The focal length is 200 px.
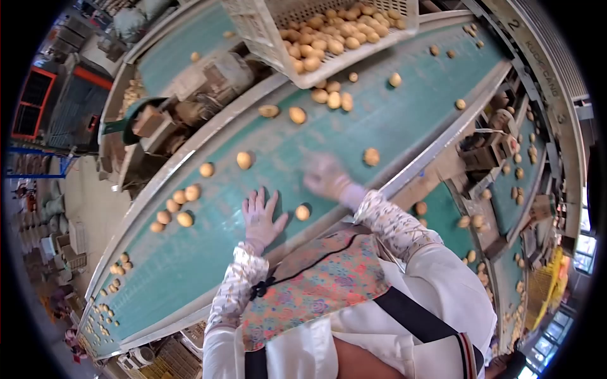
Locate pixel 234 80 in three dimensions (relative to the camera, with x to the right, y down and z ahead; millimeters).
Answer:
(-198, -310, 469)

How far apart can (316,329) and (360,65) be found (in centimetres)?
71.2

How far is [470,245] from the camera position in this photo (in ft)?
2.503

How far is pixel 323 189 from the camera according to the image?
47.0cm

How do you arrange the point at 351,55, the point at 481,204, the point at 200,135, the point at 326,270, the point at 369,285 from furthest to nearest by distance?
the point at 481,204
the point at 200,135
the point at 351,55
the point at 326,270
the point at 369,285

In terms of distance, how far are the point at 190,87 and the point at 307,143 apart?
36.8cm

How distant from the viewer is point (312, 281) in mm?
268

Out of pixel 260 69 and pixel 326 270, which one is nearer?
pixel 326 270

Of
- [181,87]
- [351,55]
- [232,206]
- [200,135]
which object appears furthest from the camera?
[232,206]

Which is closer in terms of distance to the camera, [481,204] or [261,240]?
[261,240]

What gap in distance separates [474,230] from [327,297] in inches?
40.77

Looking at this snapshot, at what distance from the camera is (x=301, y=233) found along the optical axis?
561mm

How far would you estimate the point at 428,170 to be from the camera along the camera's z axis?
677 millimetres

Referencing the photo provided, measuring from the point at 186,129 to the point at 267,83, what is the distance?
0.289 metres

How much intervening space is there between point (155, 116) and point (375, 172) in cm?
64.7

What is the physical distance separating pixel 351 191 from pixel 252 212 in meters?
0.263

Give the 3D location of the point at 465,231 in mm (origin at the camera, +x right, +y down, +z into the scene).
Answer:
(843, 222, 751)

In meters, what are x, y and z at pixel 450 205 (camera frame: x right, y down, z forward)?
(0.717, 0.080, 0.760)

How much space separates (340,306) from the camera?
0.676 feet

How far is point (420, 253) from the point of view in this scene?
0.276 metres

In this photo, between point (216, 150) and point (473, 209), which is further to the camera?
point (473, 209)

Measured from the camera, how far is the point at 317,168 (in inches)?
18.69

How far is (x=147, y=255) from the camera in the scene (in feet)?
1.789
